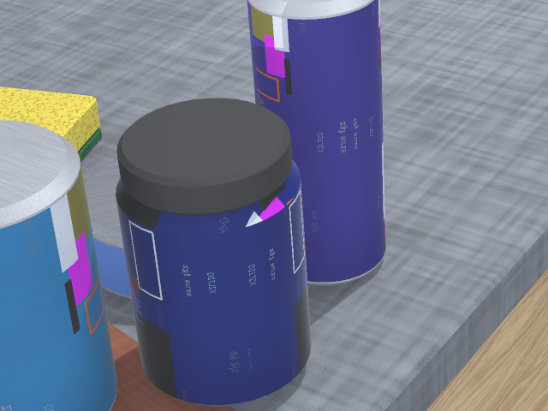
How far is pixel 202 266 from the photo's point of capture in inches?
18.23

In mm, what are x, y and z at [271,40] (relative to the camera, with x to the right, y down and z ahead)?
(-1, -65, 510)

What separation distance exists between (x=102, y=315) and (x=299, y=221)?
82 mm

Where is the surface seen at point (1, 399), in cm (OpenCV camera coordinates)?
(-9.7, 6.9, 46.4)

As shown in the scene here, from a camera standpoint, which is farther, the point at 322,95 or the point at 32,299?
the point at 322,95

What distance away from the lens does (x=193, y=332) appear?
1.575ft

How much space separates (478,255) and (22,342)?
222 millimetres

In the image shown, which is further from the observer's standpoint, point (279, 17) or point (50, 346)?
point (279, 17)

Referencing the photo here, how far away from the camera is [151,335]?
1.620 feet

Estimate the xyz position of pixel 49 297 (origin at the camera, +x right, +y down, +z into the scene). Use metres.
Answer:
(-0.078, 0.032, 0.452)

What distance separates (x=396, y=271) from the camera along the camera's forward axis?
0.576 metres

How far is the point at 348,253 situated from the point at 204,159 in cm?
11.9

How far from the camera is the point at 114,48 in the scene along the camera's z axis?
2.595 ft

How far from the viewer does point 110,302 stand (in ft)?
1.872

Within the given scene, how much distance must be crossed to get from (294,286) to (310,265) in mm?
72

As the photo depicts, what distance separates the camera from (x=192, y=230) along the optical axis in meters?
0.456

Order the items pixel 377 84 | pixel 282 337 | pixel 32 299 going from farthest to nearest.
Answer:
pixel 377 84, pixel 282 337, pixel 32 299

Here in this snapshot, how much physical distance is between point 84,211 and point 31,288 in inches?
1.37

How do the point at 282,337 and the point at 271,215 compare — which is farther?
the point at 282,337

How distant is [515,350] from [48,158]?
1.456m

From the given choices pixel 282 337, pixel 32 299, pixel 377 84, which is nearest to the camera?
pixel 32 299

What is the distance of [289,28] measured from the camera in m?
0.502

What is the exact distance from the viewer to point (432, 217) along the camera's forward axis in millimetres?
611
